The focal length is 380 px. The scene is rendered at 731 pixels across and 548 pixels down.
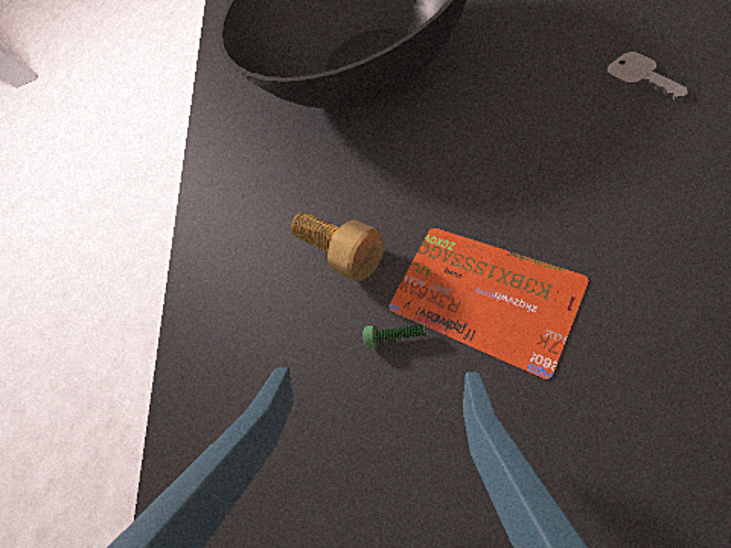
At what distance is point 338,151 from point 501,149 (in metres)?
0.11

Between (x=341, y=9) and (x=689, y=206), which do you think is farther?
(x=341, y=9)

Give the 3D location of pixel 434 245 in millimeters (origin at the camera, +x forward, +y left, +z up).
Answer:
(208, -39, 16)

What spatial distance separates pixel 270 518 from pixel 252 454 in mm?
80

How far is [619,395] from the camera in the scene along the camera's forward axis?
5.87 inches

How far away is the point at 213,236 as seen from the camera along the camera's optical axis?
0.27 metres

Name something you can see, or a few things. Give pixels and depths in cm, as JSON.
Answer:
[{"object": "card", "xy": [491, 300], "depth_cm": 18.4}, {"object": "bolt", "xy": [389, 335], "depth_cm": 18.8}, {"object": "bowl", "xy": [334, 44], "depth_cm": 31.2}, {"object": "key", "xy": [643, 72], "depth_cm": 20.5}]

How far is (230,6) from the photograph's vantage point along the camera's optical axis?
0.913 ft

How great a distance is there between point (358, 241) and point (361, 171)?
7.9cm

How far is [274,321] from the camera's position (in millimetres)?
224

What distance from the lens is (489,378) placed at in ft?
0.56

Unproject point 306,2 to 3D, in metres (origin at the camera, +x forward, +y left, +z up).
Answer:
(0.309, 0.045, 0.217)

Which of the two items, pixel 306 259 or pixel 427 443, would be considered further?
pixel 306 259

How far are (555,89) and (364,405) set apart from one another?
218mm

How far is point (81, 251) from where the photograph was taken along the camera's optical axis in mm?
1498

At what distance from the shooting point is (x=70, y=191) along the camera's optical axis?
5.576ft

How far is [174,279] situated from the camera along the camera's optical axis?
0.872 ft
